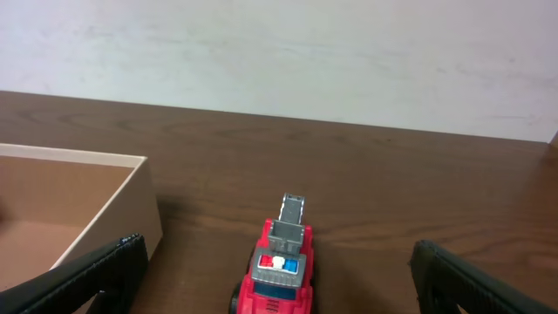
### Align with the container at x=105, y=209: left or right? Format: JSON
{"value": "left"}

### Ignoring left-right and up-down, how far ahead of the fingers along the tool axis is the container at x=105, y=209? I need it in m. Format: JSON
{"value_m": 0.096}

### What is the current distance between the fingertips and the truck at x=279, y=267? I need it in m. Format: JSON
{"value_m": 0.124}

